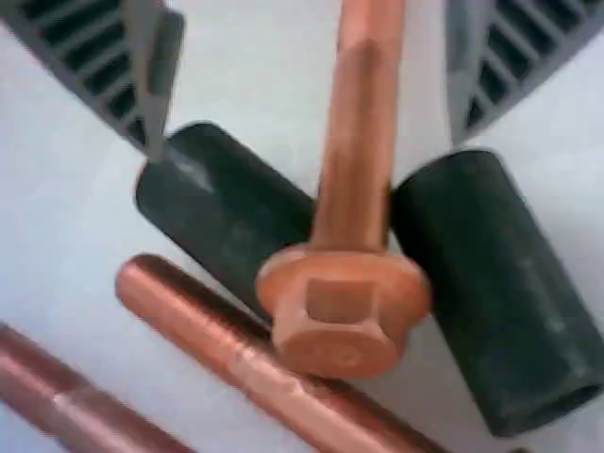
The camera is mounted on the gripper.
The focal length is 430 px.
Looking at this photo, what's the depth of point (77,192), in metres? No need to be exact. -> 0.15
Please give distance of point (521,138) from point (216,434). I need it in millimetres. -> 177
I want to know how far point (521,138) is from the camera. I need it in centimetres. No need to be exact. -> 18
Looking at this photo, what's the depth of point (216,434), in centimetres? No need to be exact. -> 18
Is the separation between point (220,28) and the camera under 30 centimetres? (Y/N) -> Y
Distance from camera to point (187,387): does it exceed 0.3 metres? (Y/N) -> N
